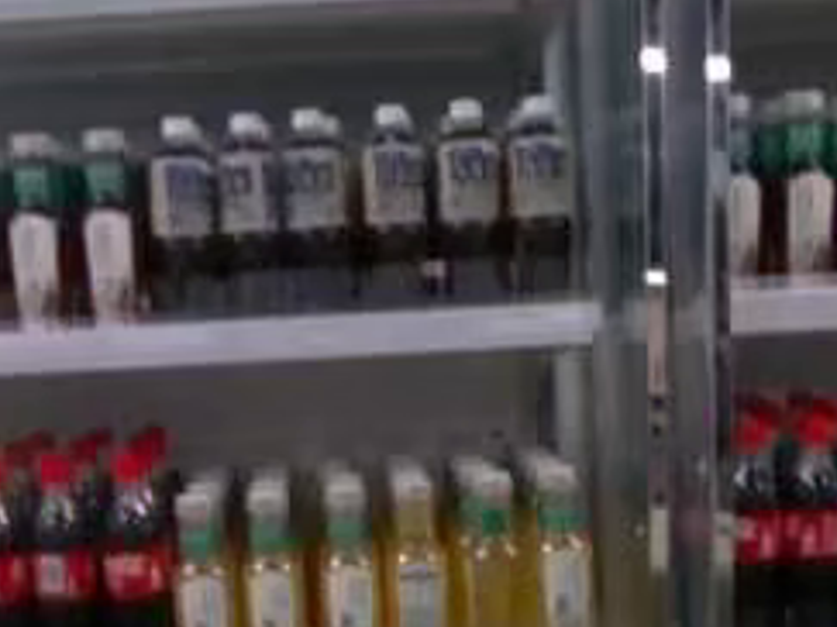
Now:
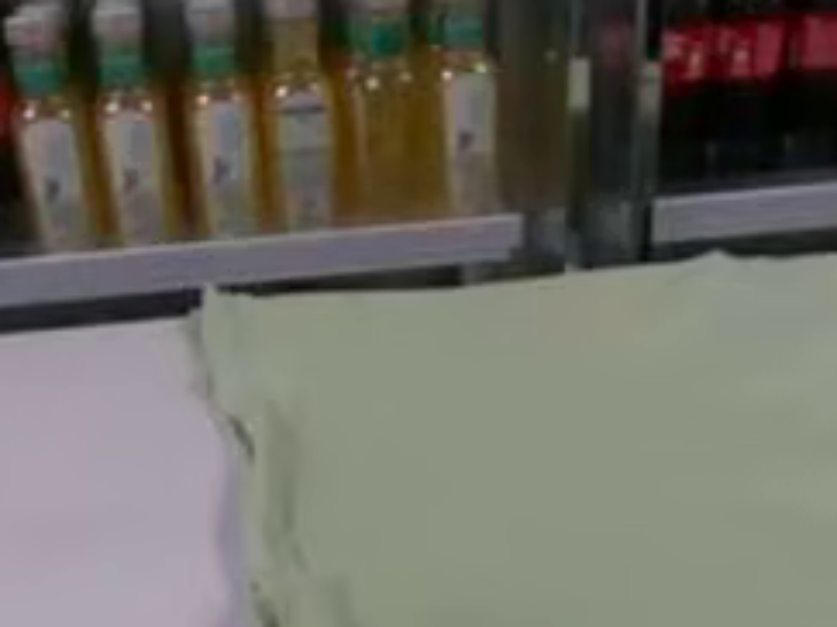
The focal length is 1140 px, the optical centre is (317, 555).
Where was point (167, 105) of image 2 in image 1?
[303, 567]
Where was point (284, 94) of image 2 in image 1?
[404, 562]
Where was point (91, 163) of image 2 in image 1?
[236, 613]
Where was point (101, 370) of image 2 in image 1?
out of view
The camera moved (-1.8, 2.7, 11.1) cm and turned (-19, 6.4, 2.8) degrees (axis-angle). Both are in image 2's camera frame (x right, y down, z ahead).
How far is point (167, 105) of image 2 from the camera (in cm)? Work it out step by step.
Same point in image 1: (303, 567)
Lens distortion: small
Corrected for the turn = (303, 567) rotated by (19, -6.4, -2.8) degrees = (160, 178)
Parallax in y = 178 - 105 = 73 px
Pixels from centre = 178 - 555 = -377 px
Depth = (focal length * move down - pixels from centre * move ahead) / parallax = (1140 * 2.7 - (-377) * 11.1) / 73 = (3078 - (-4184.7)) / 73 = 7262.7 / 73 = 99.5 cm
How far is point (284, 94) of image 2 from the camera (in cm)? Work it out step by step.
Same point in image 1: (404, 562)
Lens distortion: small
Corrected for the turn = (404, 562) rotated by (19, -6.4, -2.8) degrees = (267, 169)
Parallax in y = 169 - 94 = 75 px
Pixels from centre = 169 - 555 = -386 px
Depth = (focal length * move down - pixels from centre * move ahead) / parallax = (1140 * 2.7 - (-386) * 11.1) / 75 = (3078 - (-4284.6)) / 75 = 7362.6 / 75 = 98.2 cm
